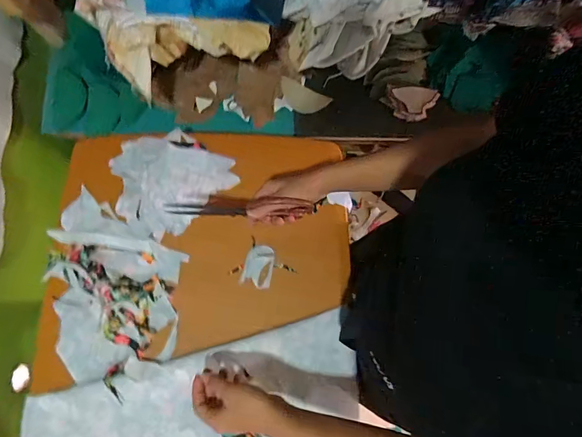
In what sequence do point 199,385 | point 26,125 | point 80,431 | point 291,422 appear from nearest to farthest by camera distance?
point 291,422, point 199,385, point 80,431, point 26,125

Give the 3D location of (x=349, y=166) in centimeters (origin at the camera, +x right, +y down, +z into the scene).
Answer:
(7.4, -6.6, 47.6)

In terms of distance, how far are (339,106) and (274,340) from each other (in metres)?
0.480

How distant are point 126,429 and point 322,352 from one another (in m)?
0.309

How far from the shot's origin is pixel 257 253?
607mm

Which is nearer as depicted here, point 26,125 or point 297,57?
point 297,57

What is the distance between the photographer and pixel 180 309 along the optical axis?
1.926 feet

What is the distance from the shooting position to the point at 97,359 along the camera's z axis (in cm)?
56.7

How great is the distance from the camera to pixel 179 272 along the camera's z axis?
60.1 centimetres

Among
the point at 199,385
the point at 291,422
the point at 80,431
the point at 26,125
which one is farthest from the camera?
the point at 26,125

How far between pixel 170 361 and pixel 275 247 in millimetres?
235

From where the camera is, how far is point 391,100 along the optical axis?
761mm

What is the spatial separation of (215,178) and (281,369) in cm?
32.1

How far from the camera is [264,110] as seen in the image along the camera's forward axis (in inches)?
30.21

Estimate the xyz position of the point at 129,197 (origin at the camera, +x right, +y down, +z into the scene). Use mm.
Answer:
(-267, -35, 619)

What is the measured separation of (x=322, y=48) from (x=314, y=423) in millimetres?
492

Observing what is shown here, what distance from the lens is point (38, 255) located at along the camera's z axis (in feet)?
2.798

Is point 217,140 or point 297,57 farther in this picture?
point 217,140

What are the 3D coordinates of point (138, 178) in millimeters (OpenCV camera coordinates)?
(-258, -67, 633)

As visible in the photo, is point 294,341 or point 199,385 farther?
point 294,341

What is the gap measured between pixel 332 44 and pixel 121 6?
283 mm

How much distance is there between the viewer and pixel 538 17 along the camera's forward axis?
546mm

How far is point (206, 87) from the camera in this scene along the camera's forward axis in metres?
0.763
